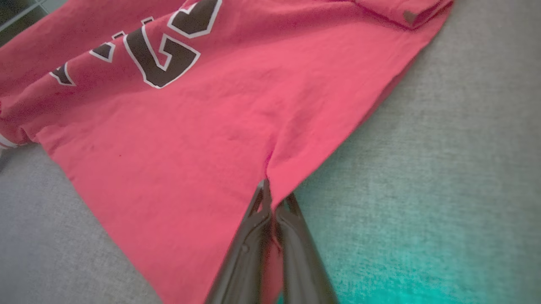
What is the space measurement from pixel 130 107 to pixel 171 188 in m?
0.088

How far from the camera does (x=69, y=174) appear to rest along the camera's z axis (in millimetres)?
143

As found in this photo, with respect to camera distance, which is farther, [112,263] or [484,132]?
[112,263]

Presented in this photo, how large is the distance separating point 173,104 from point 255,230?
4.58 inches

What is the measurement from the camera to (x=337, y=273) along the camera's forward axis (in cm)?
7.9

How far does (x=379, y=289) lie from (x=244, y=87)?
12.6 cm

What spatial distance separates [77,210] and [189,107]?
10.0cm

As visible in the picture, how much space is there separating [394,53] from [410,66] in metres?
0.012

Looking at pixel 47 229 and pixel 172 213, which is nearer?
pixel 172 213

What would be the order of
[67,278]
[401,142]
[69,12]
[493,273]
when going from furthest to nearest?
[69,12] > [67,278] > [401,142] > [493,273]

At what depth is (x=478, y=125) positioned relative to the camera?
88 millimetres

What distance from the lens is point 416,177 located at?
85 millimetres

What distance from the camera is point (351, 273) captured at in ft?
0.255

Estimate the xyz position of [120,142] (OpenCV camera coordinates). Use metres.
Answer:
(-0.105, -0.019, 0.144)

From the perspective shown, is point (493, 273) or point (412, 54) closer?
point (493, 273)

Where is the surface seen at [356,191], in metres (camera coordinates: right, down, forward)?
(0.037, 0.010, 0.089)

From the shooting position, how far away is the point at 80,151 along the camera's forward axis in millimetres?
150

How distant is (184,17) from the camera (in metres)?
0.148

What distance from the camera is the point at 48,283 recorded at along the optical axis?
11.8 cm

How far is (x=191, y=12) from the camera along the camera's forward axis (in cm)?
14.7

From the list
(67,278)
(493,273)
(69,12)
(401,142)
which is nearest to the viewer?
(493,273)

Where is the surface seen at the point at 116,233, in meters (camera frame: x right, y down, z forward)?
(-0.085, 0.036, 0.113)

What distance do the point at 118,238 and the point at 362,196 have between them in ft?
0.416
